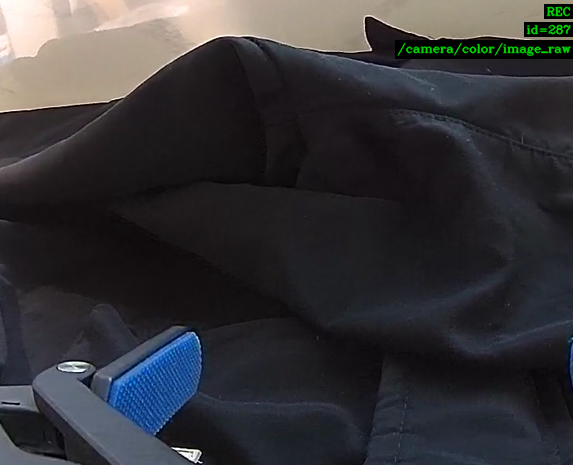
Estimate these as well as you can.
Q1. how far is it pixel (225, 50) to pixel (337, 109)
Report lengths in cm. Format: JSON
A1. {"estimate_cm": 5.5}

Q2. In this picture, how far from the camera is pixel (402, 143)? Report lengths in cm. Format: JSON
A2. {"estimate_cm": 24.4}

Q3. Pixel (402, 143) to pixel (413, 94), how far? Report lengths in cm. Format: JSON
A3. {"estimate_cm": 2.3}

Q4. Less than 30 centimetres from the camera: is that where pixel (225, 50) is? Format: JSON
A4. {"estimate": true}

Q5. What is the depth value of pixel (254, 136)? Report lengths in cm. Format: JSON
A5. {"estimate_cm": 26.4}

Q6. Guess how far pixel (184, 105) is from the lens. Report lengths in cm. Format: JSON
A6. {"estimate_cm": 26.0}

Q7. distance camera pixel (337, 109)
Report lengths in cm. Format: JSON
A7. {"estimate_cm": 24.7}

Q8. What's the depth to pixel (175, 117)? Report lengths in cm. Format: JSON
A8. {"estimate_cm": 26.5}

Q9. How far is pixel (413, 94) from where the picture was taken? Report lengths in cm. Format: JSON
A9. {"estimate_cm": 24.7}

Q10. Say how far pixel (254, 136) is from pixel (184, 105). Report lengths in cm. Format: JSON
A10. {"estimate_cm": 3.5}

